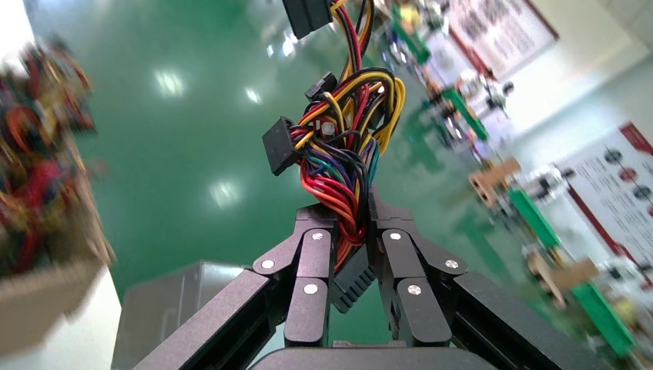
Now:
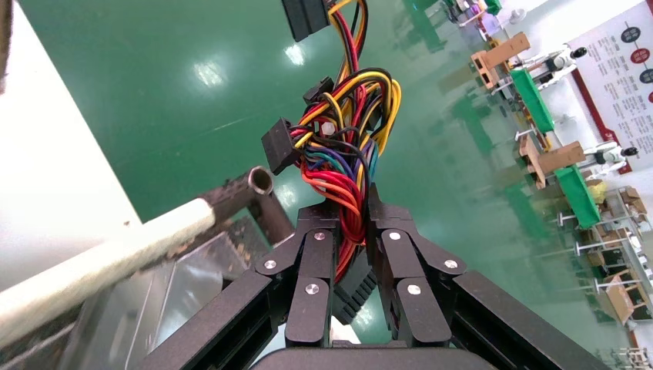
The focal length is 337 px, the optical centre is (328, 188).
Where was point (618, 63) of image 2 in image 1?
[609, 181]
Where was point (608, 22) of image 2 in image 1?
[588, 145]
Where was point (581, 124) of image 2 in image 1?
[588, 238]
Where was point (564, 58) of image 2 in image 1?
[555, 177]
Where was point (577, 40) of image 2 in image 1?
[564, 161]
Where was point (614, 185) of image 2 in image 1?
[641, 303]
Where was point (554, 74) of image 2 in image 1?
[550, 191]
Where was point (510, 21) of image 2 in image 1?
[500, 146]
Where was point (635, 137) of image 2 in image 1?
[646, 250]
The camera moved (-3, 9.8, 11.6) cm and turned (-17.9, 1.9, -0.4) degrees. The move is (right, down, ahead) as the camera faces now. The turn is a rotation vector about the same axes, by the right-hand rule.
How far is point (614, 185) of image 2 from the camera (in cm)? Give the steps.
In image 1: (641, 303)
Lens distortion: small
With the camera's turn undone = (641, 303) rotated by (17.9, -1.9, 0.4) degrees = (605, 194)
Parallax in x = 605 - 614 = -9 px, too small to triangulate
Estimated depth ~ 369.5 cm
